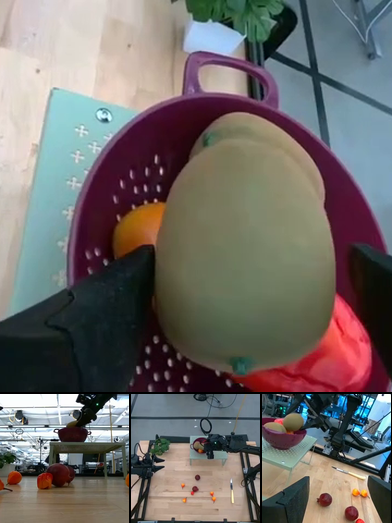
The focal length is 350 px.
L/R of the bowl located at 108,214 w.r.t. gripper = left
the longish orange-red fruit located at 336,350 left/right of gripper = right
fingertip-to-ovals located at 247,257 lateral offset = left 0.1 inches
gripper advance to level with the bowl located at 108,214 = 0.9 inches
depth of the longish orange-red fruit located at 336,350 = 5.0 inches
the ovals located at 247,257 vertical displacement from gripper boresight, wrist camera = up 0.4 inches
